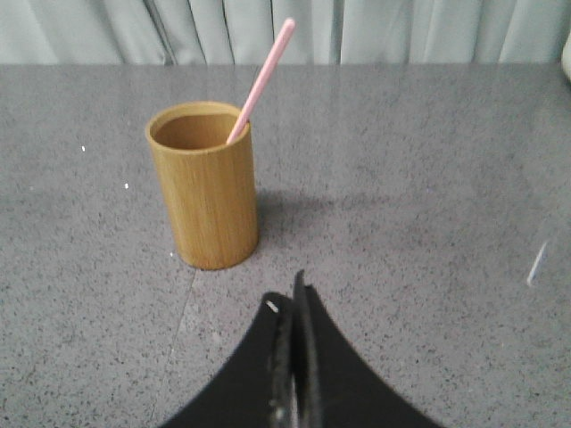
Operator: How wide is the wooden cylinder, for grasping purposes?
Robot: Width-wise, the wooden cylinder comes in at 76 mm.
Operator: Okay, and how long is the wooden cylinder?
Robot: The true length of the wooden cylinder, not its pixel size, is 147 mm.
